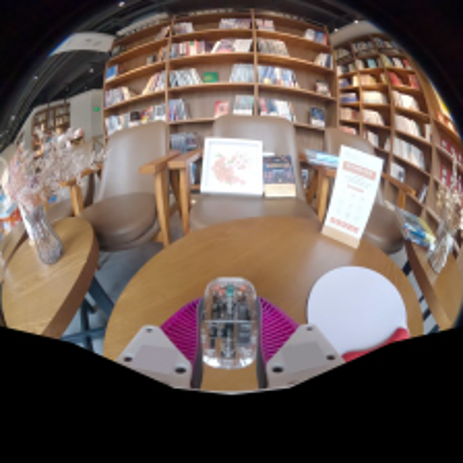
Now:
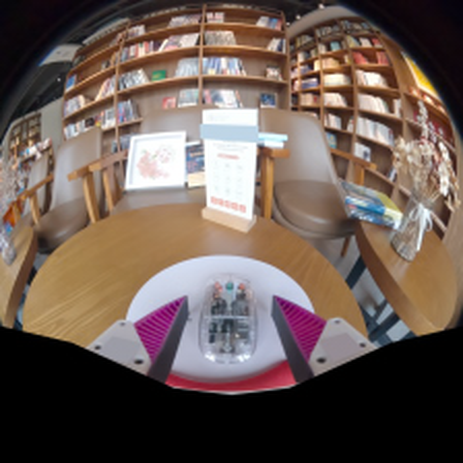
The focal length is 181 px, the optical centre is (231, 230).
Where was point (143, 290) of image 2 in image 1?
[311, 296]
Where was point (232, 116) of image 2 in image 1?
[364, 159]
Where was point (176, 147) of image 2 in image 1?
[253, 156]
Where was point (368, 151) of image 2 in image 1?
[403, 172]
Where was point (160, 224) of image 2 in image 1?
[287, 236]
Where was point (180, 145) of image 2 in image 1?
[257, 154]
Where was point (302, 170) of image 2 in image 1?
hidden
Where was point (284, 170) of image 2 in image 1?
hidden
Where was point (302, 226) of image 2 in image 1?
hidden
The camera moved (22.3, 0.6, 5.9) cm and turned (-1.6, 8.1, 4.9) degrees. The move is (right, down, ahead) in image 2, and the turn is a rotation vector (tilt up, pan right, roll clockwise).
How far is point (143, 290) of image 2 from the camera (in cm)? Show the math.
Match in image 1: (311, 296)
Lens distortion: too large to triangulate
Depth ≈ 22.1 cm
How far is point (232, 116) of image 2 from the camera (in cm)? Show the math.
Match in image 1: (364, 159)
Lens distortion: too large to triangulate
Depth ≈ 25.3 cm
